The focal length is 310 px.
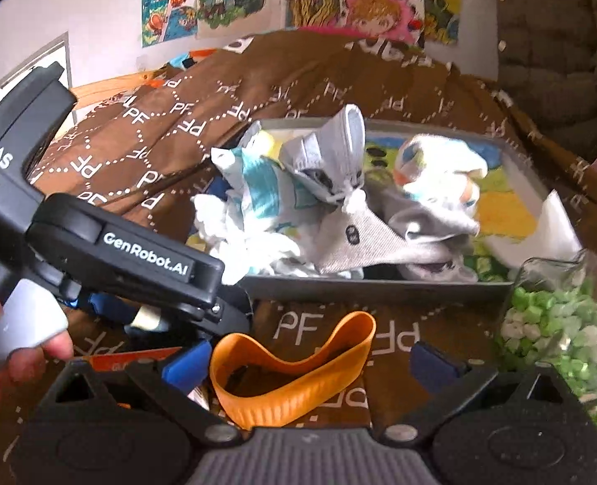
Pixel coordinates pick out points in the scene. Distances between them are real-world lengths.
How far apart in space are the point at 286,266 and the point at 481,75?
979 millimetres

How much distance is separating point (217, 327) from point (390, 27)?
986mm

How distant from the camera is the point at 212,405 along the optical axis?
157 mm

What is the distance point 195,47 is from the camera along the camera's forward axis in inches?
35.49

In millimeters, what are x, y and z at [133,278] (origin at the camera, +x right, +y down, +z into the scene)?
(-63, 12, 105)

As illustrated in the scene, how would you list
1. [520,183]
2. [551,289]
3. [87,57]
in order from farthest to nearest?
1. [87,57]
2. [520,183]
3. [551,289]

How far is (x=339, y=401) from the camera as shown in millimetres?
162

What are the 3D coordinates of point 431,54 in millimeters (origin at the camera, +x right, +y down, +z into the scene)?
(399, -595, 763)

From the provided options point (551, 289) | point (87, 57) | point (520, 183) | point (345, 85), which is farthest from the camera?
point (87, 57)

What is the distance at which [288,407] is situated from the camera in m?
0.142

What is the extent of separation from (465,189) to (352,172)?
97mm

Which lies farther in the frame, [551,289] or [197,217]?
[197,217]

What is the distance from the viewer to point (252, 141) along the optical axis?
0.379 metres

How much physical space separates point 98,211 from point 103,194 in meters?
0.231

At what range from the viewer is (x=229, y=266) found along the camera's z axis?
0.197 m

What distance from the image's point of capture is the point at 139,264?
0.104 meters

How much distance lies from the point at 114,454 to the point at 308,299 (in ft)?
0.627

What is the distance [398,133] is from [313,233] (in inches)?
9.92

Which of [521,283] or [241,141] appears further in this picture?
[241,141]

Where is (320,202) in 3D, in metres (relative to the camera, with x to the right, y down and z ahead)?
(0.018, -0.033, 0.253)

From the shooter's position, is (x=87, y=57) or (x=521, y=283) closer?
(x=521, y=283)

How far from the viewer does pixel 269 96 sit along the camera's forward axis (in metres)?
0.448

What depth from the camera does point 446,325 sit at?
0.663 feet
